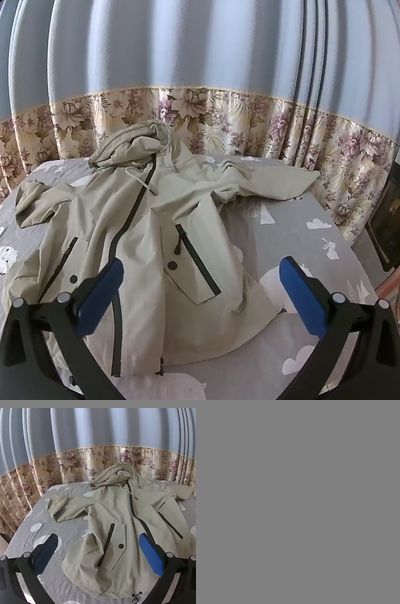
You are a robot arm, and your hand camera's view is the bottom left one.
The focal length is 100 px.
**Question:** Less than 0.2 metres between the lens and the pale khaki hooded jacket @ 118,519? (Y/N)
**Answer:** N

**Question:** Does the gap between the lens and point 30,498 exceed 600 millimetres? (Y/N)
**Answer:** Y

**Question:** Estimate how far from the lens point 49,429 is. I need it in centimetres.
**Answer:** 49.4

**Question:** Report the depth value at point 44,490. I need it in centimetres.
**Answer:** 69.9

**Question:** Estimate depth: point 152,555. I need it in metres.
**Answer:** 0.074

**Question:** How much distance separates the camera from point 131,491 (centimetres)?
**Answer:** 48.9

